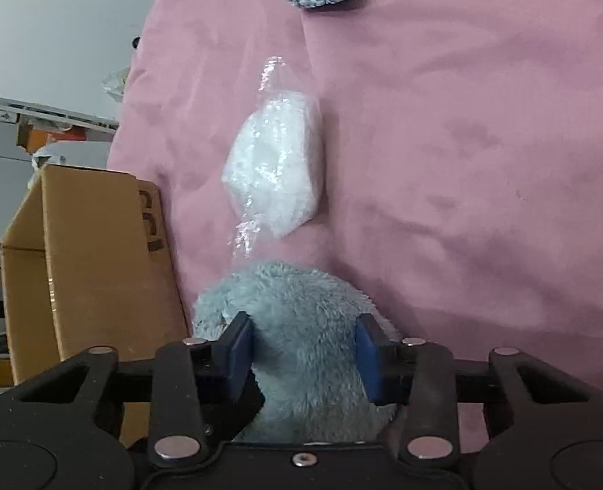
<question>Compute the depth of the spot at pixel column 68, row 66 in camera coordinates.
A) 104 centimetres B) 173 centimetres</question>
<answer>A</answer>
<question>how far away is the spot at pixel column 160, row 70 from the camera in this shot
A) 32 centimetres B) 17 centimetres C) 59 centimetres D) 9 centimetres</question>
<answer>A</answer>
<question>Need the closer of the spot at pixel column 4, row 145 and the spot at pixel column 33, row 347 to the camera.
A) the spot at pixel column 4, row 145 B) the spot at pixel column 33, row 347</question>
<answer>B</answer>
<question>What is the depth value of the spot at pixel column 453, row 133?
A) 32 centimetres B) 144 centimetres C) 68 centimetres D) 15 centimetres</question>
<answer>D</answer>
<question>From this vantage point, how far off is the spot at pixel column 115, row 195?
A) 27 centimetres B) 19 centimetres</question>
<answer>A</answer>
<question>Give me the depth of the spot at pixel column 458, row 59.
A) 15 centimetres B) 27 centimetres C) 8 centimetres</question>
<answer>A</answer>
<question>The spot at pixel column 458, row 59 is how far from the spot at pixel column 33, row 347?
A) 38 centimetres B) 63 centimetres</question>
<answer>A</answer>
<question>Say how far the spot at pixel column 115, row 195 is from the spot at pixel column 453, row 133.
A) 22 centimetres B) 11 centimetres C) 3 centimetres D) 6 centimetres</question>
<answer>A</answer>
